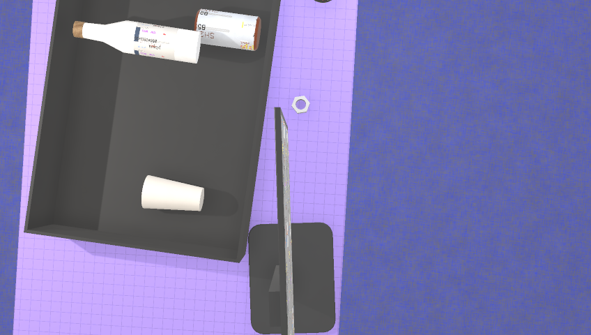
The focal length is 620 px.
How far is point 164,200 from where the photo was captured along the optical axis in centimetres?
119.6

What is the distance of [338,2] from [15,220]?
1486mm

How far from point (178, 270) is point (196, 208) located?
145 mm

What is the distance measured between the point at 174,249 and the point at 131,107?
1.024ft

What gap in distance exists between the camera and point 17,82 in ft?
7.099

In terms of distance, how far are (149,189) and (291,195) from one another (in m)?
0.280

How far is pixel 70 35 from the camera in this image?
1216mm

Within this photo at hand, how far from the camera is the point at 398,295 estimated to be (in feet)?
7.034

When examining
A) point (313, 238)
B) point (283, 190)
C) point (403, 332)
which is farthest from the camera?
point (403, 332)

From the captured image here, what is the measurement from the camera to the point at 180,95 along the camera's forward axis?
4.121ft

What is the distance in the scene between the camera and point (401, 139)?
7.040ft

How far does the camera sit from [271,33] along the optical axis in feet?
3.744

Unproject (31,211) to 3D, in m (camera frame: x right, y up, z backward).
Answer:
(-0.487, -0.080, -1.147)

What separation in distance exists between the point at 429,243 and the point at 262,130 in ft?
3.588

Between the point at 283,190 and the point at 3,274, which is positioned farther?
the point at 3,274

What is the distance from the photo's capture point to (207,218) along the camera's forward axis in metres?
1.254

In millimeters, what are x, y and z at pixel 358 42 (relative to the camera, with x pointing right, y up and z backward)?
(218, 432, -2149)

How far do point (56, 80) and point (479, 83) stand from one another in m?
1.460

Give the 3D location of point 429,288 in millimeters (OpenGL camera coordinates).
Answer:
(462, -416, -2143)

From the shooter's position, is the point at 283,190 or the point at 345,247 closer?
the point at 283,190

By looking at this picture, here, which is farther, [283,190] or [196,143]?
[196,143]

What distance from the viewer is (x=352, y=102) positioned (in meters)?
2.148

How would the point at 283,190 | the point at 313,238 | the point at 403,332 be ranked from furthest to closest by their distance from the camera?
the point at 403,332 → the point at 313,238 → the point at 283,190
